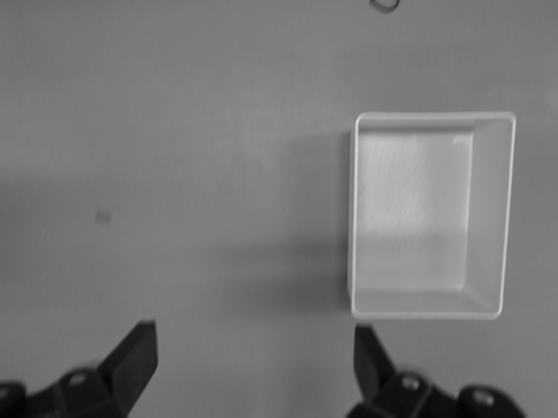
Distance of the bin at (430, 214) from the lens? 0.62 m.
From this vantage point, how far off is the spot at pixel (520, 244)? 0.62 m.
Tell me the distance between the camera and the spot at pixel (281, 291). 0.64 m.
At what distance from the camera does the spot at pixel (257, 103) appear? 0.61 m.
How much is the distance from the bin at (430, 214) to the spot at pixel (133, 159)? 0.56 m.
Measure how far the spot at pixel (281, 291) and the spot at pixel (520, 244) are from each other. 0.45 m.
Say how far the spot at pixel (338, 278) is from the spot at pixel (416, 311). 0.15 m.
